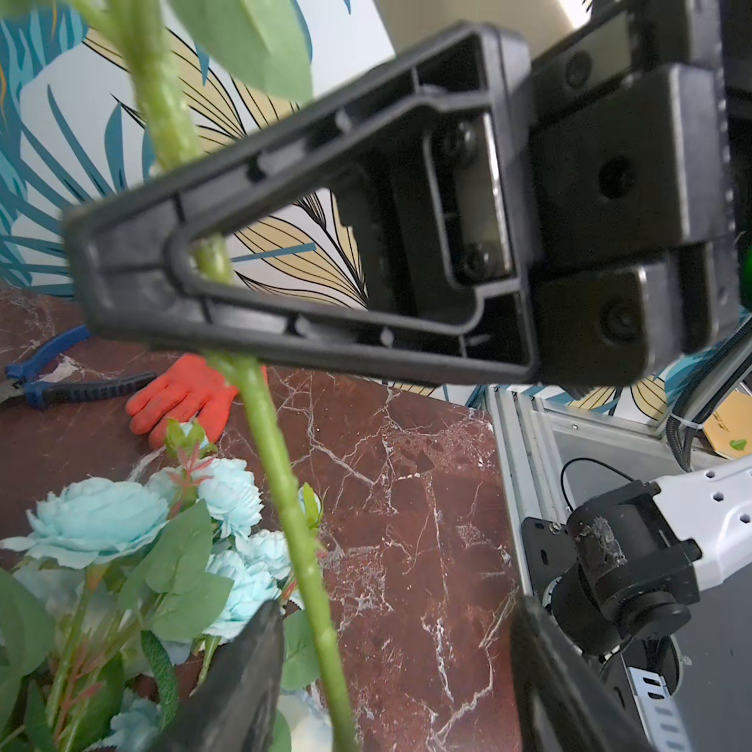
1. Determine how far the end effector tips are from the red glove @ (x=180, y=396). Reply in plain English.
43.3 centimeters away.
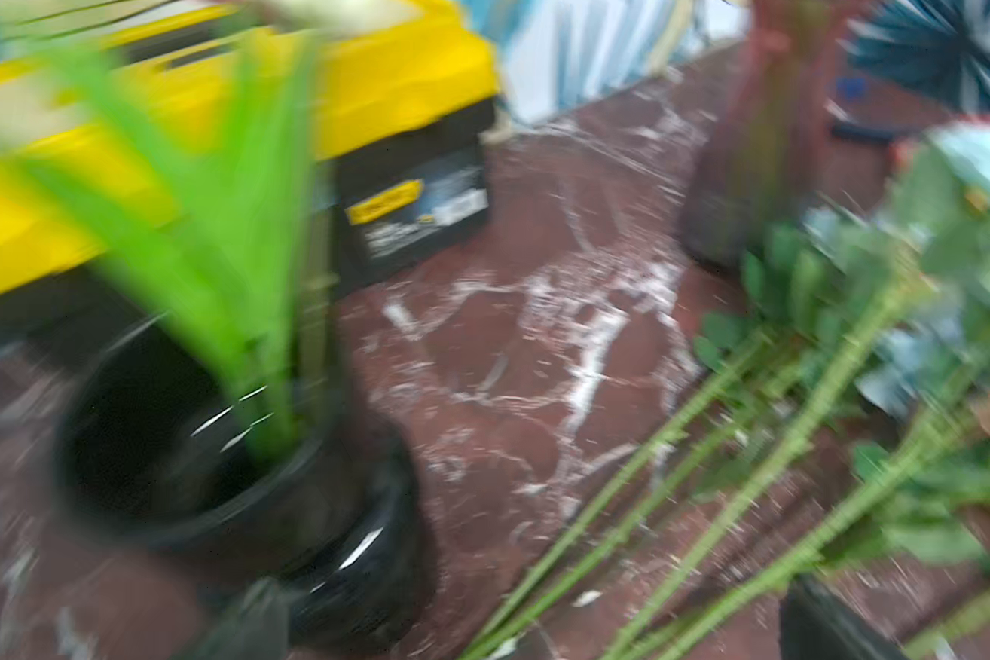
2. Determine how far the end effector tips are from the black vase @ (x=187, y=454). Reply in plain English.
17.1 centimeters away.
